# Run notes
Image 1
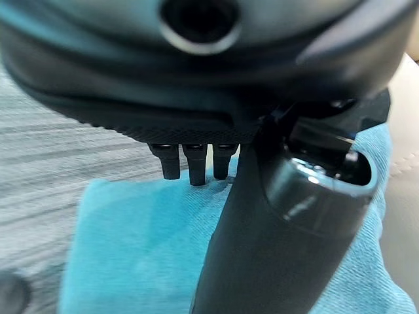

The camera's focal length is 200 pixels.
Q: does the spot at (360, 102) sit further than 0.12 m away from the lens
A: No
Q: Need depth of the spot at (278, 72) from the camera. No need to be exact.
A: Approximately 0.05 m
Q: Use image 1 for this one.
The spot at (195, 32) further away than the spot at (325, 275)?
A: No
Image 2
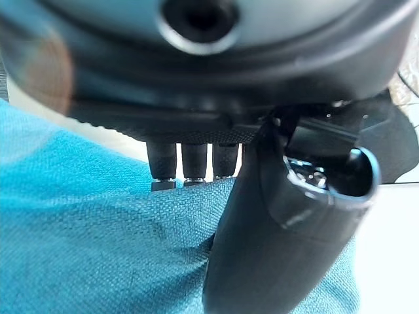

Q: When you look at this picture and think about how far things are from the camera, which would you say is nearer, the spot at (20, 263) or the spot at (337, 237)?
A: The spot at (337, 237)
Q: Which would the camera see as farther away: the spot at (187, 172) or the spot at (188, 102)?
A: The spot at (187, 172)
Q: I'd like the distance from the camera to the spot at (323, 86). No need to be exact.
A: Approximately 0.06 m
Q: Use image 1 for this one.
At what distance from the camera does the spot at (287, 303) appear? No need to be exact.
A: Approximately 0.08 m
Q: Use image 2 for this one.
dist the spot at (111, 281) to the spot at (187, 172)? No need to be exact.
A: Approximately 0.06 m
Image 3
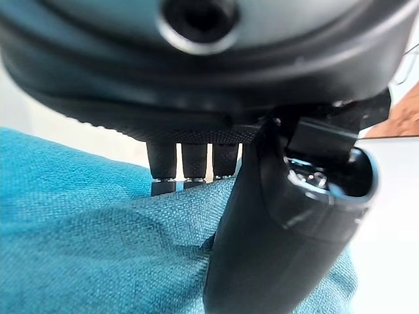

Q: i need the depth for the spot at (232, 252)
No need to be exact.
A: Approximately 0.09 m
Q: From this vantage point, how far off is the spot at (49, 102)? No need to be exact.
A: Approximately 0.06 m
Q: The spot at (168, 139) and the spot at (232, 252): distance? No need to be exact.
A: Approximately 0.06 m
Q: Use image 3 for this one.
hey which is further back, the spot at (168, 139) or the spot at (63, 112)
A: The spot at (168, 139)
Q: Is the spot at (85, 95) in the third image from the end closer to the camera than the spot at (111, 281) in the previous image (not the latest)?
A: Yes
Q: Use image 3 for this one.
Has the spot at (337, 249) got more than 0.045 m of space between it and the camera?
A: Yes
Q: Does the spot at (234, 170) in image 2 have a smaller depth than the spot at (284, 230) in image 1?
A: No
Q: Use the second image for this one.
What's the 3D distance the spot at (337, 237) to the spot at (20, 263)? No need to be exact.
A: Approximately 0.14 m
